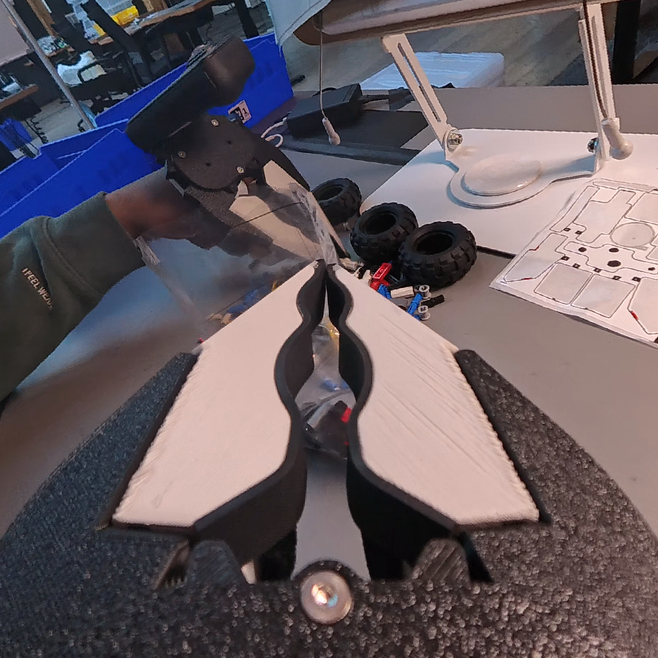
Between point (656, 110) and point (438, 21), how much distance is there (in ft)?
0.782

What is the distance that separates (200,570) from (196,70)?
28.0cm

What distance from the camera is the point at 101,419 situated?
349 mm

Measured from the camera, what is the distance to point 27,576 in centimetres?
5.8

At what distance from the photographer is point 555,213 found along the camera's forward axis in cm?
32.5

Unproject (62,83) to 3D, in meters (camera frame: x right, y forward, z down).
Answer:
(-1.320, 2.151, -1.220)

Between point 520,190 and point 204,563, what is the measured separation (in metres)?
0.367

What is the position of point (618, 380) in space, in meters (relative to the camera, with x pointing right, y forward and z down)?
(0.147, 0.227, 0.025)

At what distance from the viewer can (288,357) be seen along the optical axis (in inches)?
3.80

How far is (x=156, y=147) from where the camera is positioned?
1.062 feet

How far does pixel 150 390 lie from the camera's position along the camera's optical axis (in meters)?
0.087

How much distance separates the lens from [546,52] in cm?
218.6

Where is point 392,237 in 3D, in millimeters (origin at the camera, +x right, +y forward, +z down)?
(50, 344, -73)

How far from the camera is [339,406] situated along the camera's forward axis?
0.247m

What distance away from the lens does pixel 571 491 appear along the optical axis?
0.227 feet
